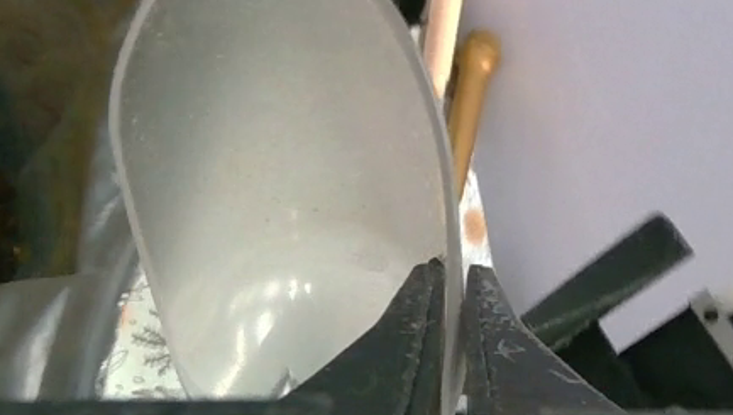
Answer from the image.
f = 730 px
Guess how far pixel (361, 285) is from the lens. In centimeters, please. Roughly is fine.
17
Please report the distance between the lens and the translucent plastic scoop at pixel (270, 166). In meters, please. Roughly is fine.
0.17
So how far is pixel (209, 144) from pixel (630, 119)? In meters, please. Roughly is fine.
0.65
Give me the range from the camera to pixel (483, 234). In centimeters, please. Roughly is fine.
82
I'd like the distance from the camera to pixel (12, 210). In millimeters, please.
309
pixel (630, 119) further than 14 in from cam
yes
